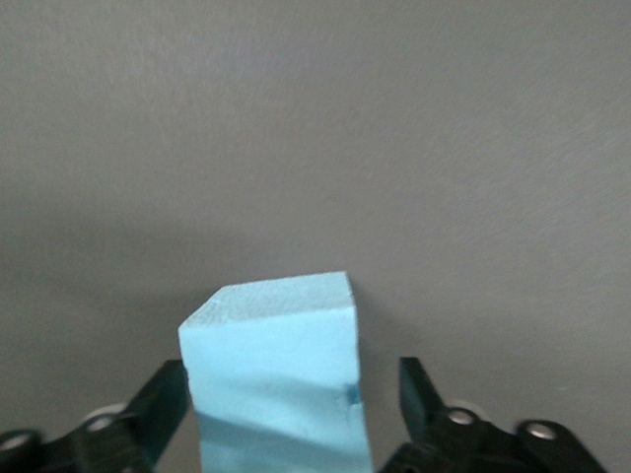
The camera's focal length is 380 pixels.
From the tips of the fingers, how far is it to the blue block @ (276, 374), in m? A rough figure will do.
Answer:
0.04 m
